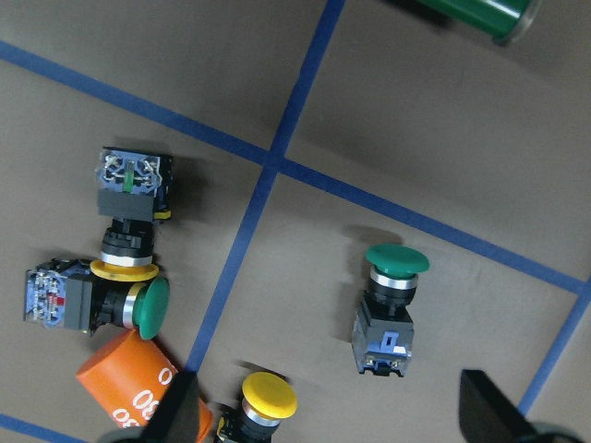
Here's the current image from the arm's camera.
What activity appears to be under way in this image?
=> Apparently picking up or sorting scattered objects
Q: distance between the spot at pixel [534, 125] and the lone green button seen at [389, 305]?
=> 15.0cm.
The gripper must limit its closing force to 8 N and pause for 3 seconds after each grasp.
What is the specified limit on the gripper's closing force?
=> 8 N
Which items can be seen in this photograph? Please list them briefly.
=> Push-button switches, an orange can, a green cylinder, gripper fingertips
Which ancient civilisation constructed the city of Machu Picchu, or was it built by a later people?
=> Machu Picchu was built by the Inca in the fifteenth century, which is later than the ancient period.
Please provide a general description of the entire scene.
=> Several push-button switches with green or yellow caps lie on a grey surface crossed by blue lines. An orange can rests at the lower left, and part of a green cylindrical object is visible at the top. Dark gripper fingertips appear along the bottom edge.
